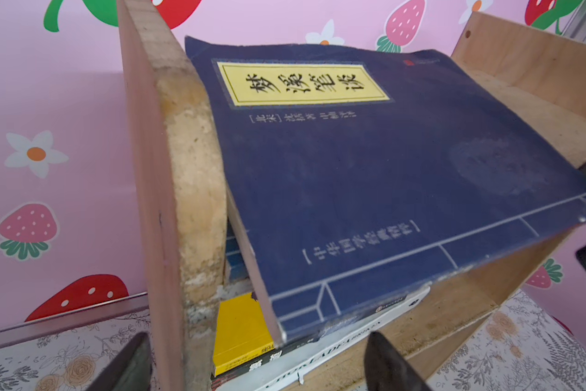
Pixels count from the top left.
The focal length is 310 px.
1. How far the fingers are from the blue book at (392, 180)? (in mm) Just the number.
83
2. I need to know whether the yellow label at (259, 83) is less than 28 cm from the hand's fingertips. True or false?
True.
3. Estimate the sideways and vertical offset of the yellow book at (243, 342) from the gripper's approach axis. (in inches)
0.4 left, then 5.1 down
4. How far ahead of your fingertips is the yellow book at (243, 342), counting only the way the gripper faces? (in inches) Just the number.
3.8
